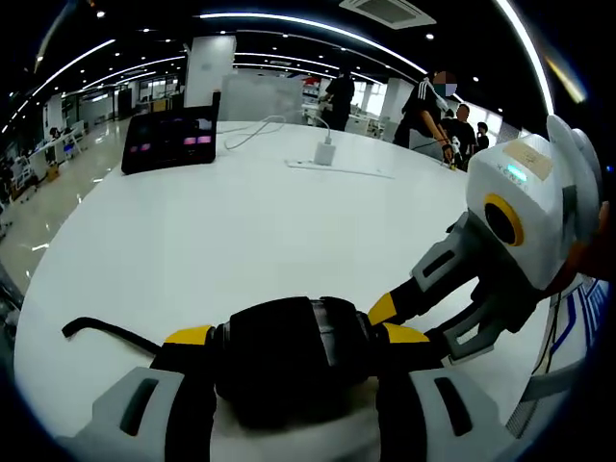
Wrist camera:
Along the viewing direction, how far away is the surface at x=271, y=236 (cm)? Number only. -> 24.8
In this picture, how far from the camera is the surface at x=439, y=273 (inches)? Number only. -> 4.4
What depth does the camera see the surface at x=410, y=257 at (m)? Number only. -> 0.262
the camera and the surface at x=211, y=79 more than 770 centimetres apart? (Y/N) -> N
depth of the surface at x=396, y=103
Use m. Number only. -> 4.531
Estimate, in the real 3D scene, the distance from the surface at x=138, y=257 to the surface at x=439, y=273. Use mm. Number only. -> 289
